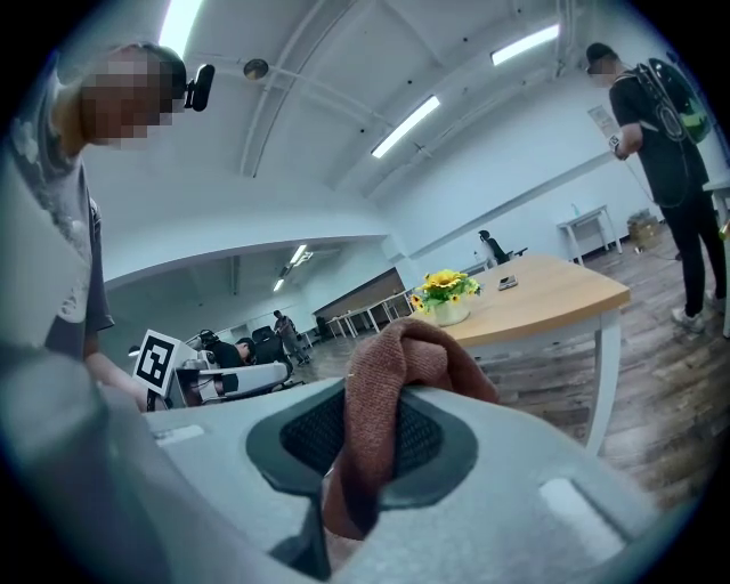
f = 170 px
distance from camera to the spot at <338, 232>?
A. 294 centimeters B. 154 centimeters C. 562 centimeters
Answer: A
Looking at this photo, is the spot at <262, 314> or the spot at <331, 140> farther from where the picture was taken?
A. the spot at <262, 314> B. the spot at <331, 140>
Answer: A
Would you say the spot at <383, 196> lies more than 200 centimeters from where the camera is?
A. Yes B. No
Answer: A
The spot at <331, 140> from the spot at <383, 219>, distance?
A. 149 centimeters B. 215 centimeters C. 103 centimeters
Answer: B
Now determine: the spot at <497, 204> or the spot at <383, 219>, which is farther from the camera?
A. the spot at <383, 219> B. the spot at <497, 204>
Answer: A
Tell me how far into the scene the spot at <326, 215> sits, measured from the camera.
A. 287 centimeters B. 100 centimeters C. 202 centimeters D. 142 centimeters
Answer: A
Taking depth into account, what's the distance between the spot at <326, 215> and the spot at <497, 204>?
A. 467 centimeters B. 206 centimeters C. 310 centimeters D. 702 centimeters
Answer: C
